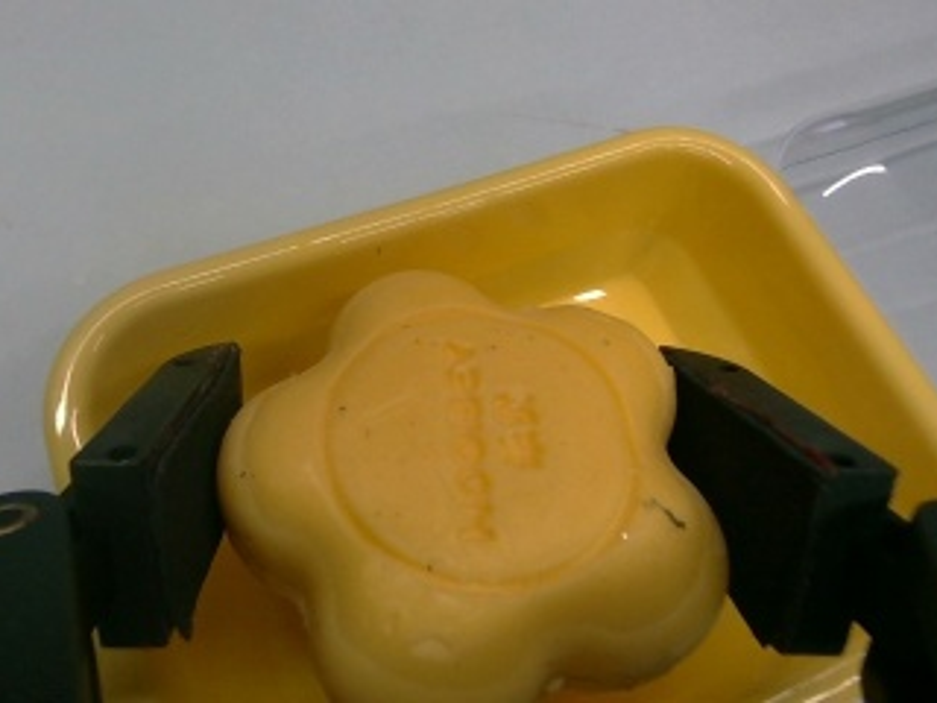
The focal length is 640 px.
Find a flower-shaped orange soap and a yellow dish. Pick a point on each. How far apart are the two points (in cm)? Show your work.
Flower-shaped orange soap: pixel (472, 519), depth ≈ 6.4 cm
Yellow dish: pixel (648, 227), depth ≈ 12.5 cm
Difference across the image ≈ 6.0 cm
Depth difference = 12.5 - 6.4 = 6.1 cm
Distance = √(difference across the image² + depth difference²) = √(6.0² + 6.1²) = 8.6 cm
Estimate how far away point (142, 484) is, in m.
0.063
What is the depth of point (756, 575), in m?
0.073
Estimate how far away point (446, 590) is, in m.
0.060
